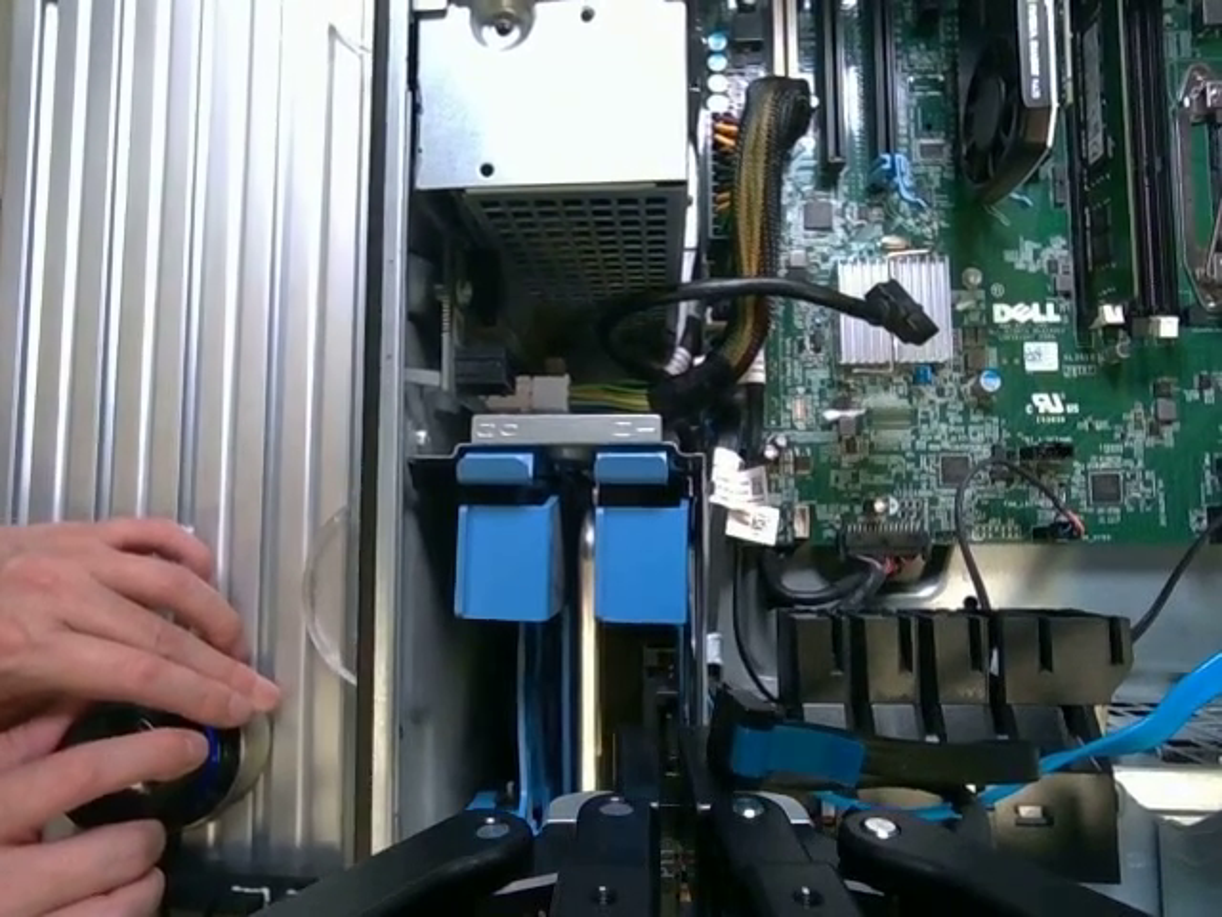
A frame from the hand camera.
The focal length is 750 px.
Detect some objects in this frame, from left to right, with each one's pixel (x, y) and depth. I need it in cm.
blue drive bracket: [508, 554]; 17.4 cm
silver heat sink: [560, 142]; 17.2 cm
blue drive bracket: [640, 551]; 17.3 cm
black power cable: [772, 574]; 30.6 cm
black power cable: [888, 306]; 24.4 cm
silver heat sink: [927, 279]; 30.3 cm
black cooling fan: [1009, 98]; 25.4 cm
green motherboard: [1125, 425]; 30.1 cm
blue cable: [1201, 684]; 18.5 cm

